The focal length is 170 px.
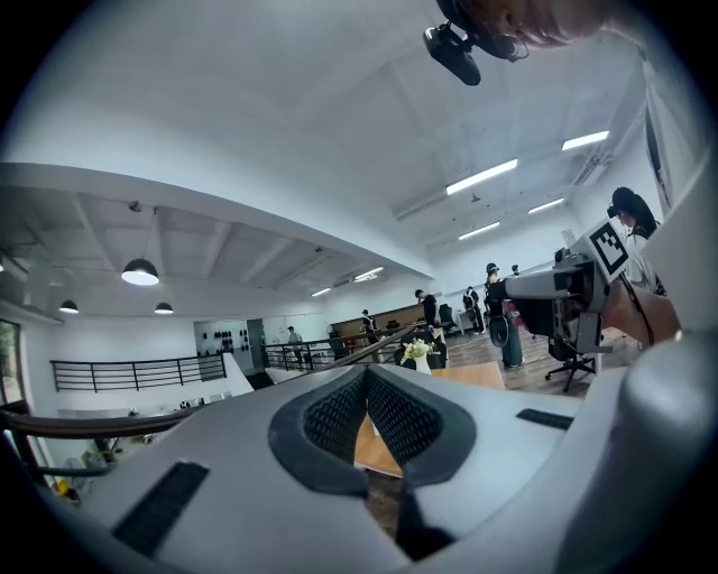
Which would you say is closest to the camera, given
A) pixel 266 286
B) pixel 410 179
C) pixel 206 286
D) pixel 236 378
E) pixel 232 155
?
pixel 232 155

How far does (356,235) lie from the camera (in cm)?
218.9

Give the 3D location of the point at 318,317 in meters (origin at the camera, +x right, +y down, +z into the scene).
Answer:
(-2.278, 1.780, 8.685)

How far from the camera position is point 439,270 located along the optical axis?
643.5 cm

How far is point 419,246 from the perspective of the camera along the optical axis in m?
5.623

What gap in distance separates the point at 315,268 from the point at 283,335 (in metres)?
3.667

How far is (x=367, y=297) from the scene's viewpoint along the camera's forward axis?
795.6 centimetres

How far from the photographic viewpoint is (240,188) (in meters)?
1.005

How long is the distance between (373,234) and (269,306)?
648.0 cm

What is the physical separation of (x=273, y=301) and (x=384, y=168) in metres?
7.031

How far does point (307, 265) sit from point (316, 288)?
235.9 cm

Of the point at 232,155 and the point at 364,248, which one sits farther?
the point at 364,248

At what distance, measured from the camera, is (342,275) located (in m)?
7.695

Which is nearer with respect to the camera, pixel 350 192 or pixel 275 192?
pixel 275 192

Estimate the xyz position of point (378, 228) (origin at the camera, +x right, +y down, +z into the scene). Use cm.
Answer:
(31.5, -102.0, 297.5)

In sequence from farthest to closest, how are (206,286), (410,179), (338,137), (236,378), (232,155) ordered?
(206,286)
(236,378)
(410,179)
(338,137)
(232,155)

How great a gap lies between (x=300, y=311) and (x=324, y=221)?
7273mm

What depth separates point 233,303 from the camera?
586.5 cm

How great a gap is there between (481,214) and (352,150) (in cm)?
485.1

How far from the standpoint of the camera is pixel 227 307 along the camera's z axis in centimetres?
560.2

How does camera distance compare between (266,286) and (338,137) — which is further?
(266,286)

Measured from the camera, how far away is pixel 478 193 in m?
3.662

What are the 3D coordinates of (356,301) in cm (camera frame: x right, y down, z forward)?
(-24.9, 83.1, 828.6)
